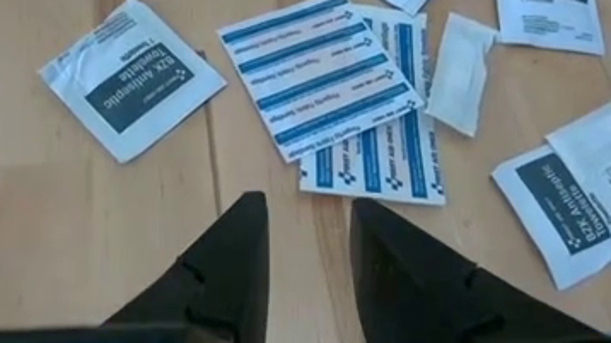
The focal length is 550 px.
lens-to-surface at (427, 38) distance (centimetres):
24
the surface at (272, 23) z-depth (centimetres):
23
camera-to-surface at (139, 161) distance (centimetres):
19
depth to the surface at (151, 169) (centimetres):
19
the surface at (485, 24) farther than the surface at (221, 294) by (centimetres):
18
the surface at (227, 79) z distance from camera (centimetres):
21
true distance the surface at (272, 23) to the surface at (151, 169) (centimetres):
8
